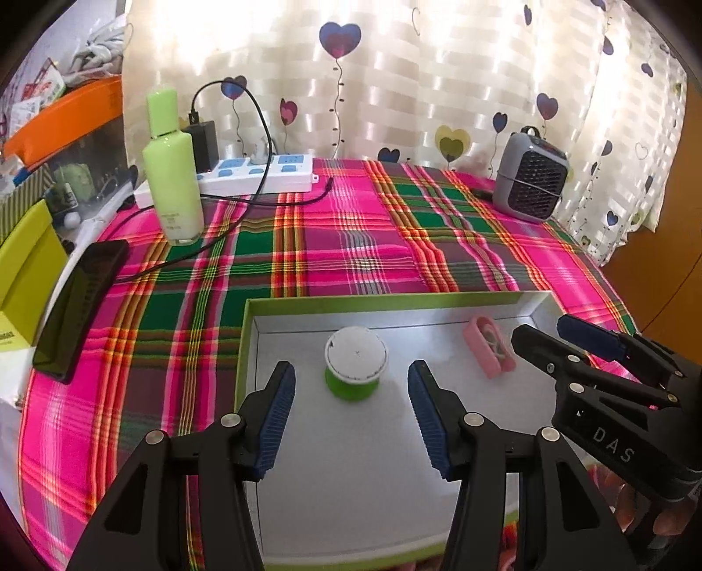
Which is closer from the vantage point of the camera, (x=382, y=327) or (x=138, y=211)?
(x=382, y=327)

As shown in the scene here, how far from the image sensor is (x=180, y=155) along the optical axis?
0.17m

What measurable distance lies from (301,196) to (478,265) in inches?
8.41

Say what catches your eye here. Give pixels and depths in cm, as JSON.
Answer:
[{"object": "green-rimmed box", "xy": [382, 303], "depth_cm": 16.9}, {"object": "pink case", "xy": [489, 345], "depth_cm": 17.4}]

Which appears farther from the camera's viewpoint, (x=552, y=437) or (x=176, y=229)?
(x=176, y=229)

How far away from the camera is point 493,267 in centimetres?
25.2

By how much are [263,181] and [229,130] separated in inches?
8.61

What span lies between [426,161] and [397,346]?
0.42 m

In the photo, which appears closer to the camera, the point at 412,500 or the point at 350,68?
the point at 412,500

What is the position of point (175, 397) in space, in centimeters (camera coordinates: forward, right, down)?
(13.7, -11.2, 6.3)

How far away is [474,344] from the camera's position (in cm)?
17.8

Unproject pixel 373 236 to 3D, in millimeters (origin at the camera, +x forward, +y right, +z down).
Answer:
(264, 23, -62)

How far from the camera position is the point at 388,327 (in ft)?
0.62

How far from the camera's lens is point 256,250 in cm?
23.2

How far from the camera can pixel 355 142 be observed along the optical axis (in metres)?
0.40

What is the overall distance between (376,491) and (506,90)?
607 millimetres

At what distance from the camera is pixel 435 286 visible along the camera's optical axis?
0.23m

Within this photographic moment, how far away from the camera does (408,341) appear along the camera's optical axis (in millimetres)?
184
